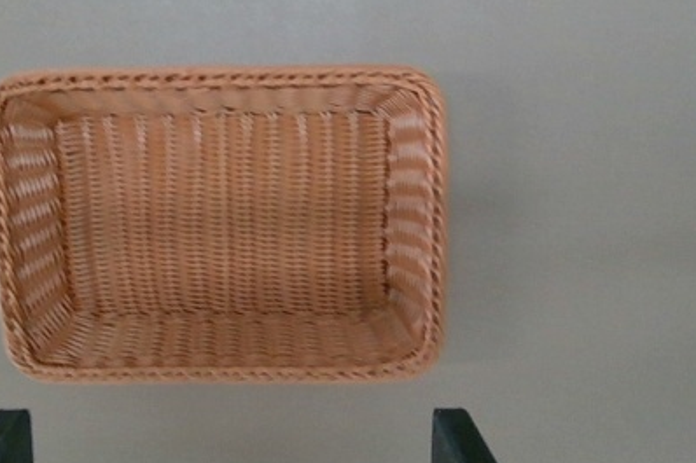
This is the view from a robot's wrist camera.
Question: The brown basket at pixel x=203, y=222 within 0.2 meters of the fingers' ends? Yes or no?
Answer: No

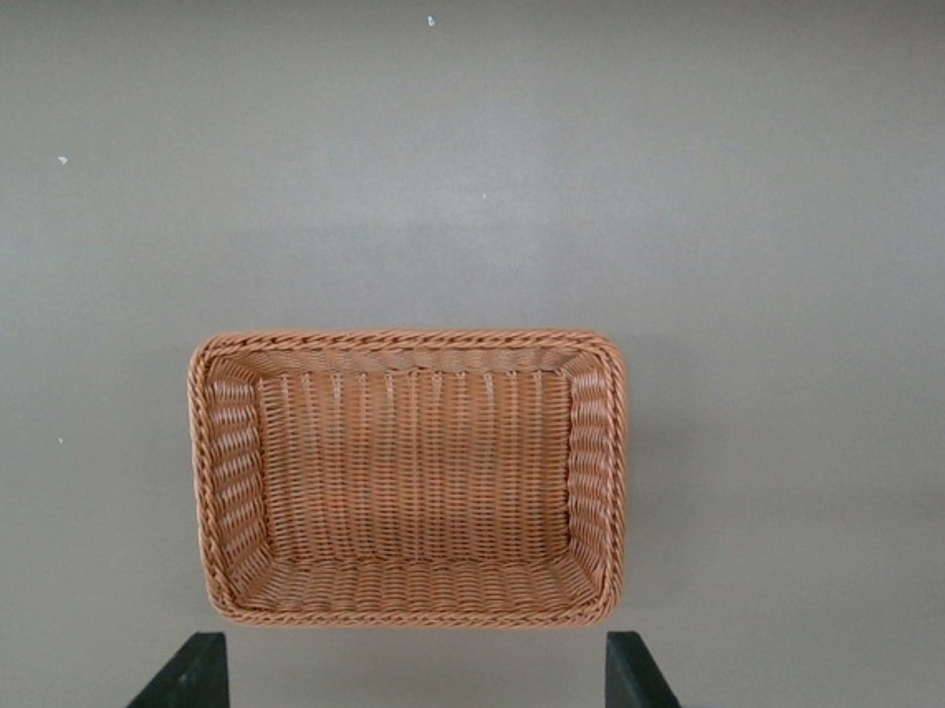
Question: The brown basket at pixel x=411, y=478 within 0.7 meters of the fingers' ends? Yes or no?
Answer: Yes

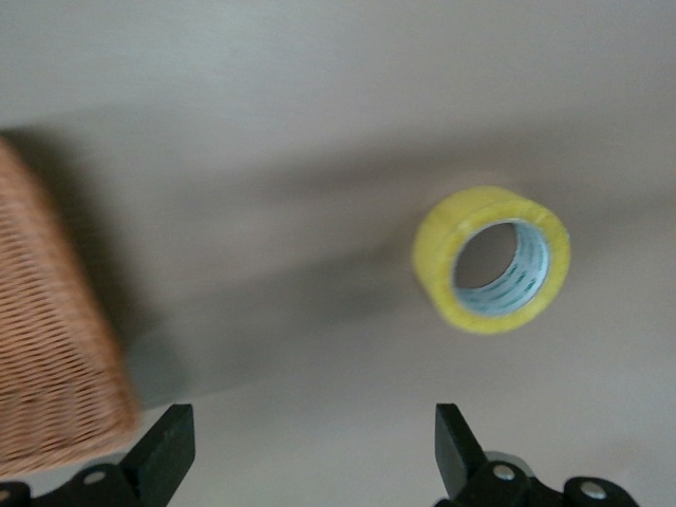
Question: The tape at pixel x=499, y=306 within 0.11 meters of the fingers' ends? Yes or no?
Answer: No

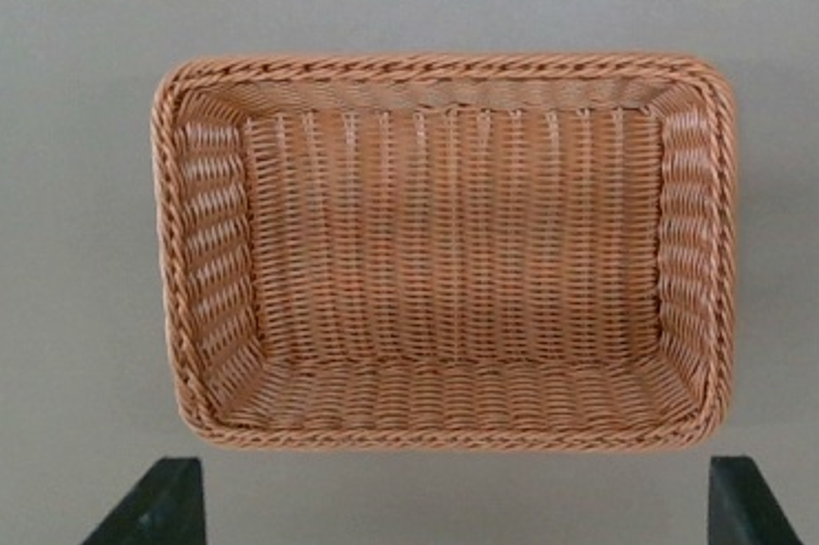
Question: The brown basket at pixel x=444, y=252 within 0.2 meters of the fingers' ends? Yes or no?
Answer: No

